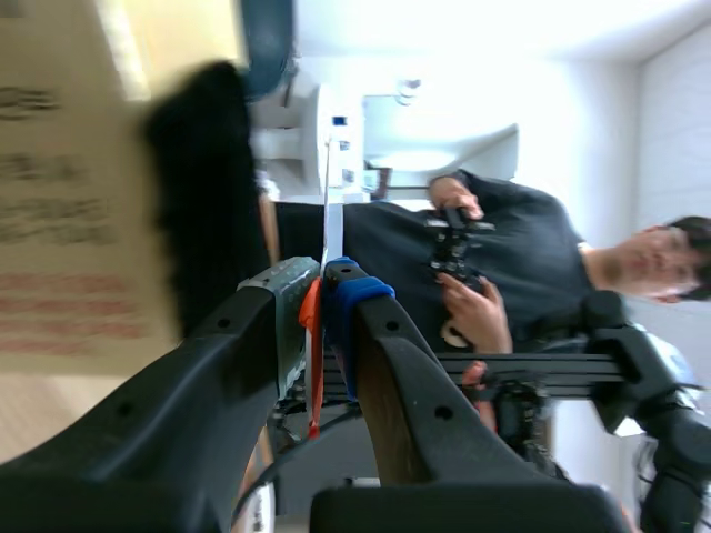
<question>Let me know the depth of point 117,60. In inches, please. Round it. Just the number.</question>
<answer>4</answer>
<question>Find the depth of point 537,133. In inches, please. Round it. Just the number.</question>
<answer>100</answer>
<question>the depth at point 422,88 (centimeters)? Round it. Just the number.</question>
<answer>253</answer>
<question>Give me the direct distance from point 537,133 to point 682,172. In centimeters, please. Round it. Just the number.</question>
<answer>77</answer>
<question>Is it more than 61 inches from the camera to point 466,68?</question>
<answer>Yep</answer>
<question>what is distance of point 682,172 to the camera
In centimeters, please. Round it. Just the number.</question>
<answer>222</answer>
